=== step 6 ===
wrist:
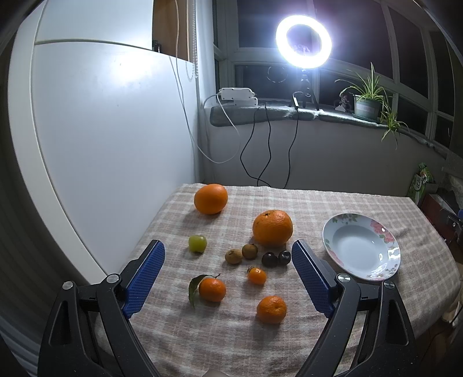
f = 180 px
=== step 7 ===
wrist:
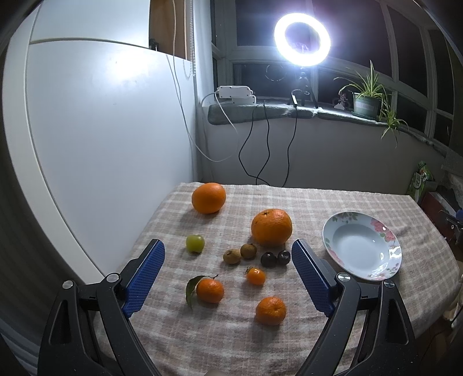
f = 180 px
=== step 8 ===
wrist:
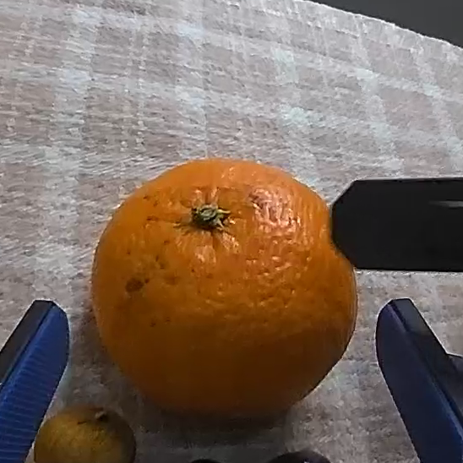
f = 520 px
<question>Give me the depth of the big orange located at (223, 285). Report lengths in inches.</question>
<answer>about 4.5 inches</answer>
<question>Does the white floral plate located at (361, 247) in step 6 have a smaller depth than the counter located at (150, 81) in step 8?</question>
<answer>no</answer>
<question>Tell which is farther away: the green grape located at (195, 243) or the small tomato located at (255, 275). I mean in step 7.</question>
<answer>the green grape</answer>
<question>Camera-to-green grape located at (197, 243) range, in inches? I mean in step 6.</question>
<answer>about 12.0 inches</answer>
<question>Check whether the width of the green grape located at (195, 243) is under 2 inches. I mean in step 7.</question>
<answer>yes</answer>
